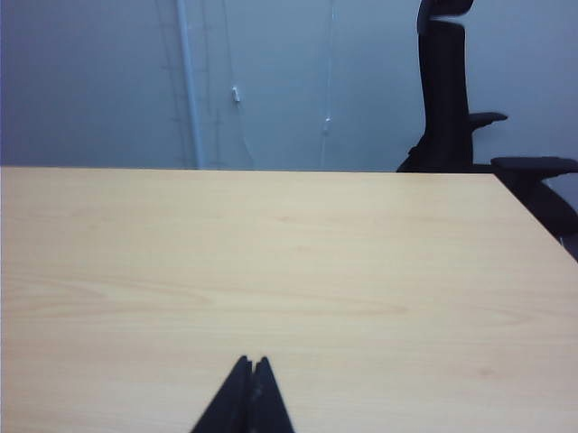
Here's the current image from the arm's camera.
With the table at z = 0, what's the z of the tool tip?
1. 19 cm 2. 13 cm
1.
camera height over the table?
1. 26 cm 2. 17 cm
1.
